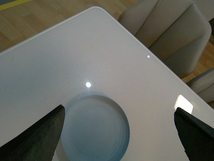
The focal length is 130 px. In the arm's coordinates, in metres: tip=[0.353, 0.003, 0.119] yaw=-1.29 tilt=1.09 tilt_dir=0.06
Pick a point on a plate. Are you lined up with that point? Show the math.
Plate: at (95, 129)
Going straight down, the gripper lands at: (60, 143)
Error right in the image ≈ 0.088 m
Error up in the image ≈ 0.041 m
Image right, in the arm's axes = (cos(yaw), sin(yaw)) = (cos(-1.29), sin(-1.29)) = (0.277, -0.961)
Image up, in the arm's axes = (-sin(yaw), cos(yaw)) = (0.961, 0.277)
Move = error right · image right + error up · image up = 0.088 · (0.277, -0.961) + 0.041 · (0.961, 0.277) = (0.064, -0.073) m
New position = tip + move = (0.353, 0.003) + (0.064, -0.073) = (0.417, -0.070) m
Length of the move = √(0.064² + (-0.073)²) = 0.097 m
Lined up (within 0.02 m)? 0.097 ≥ 0.02, so no
